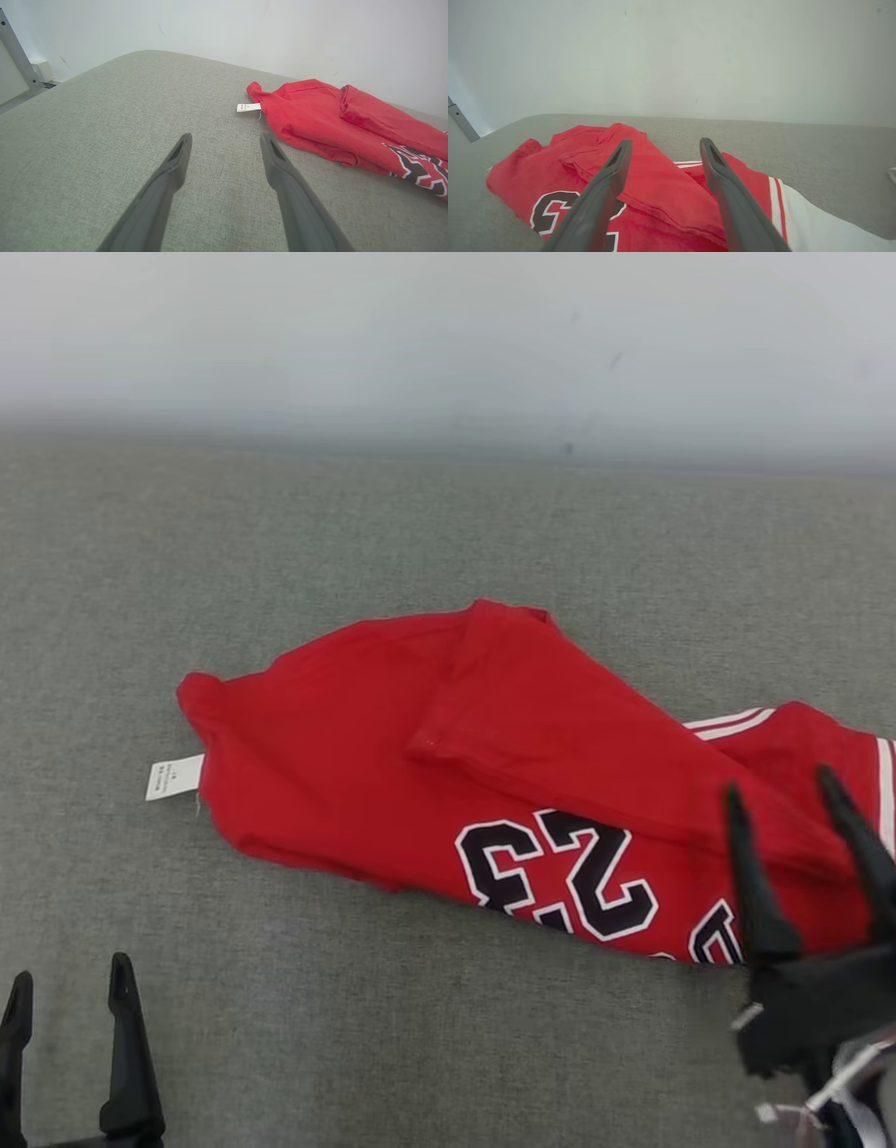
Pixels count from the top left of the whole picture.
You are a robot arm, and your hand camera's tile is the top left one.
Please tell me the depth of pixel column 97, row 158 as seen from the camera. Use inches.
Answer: Approx. 6.8 inches
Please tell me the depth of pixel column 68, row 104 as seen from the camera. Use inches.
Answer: Approx. 9.0 inches
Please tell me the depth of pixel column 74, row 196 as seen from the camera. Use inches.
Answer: Approx. 5.8 inches
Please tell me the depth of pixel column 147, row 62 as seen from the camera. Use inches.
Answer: Approx. 13.8 inches
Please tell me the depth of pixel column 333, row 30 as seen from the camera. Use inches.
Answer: Approx. 18.5 inches
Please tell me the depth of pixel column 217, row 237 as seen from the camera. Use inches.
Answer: Approx. 5.5 inches
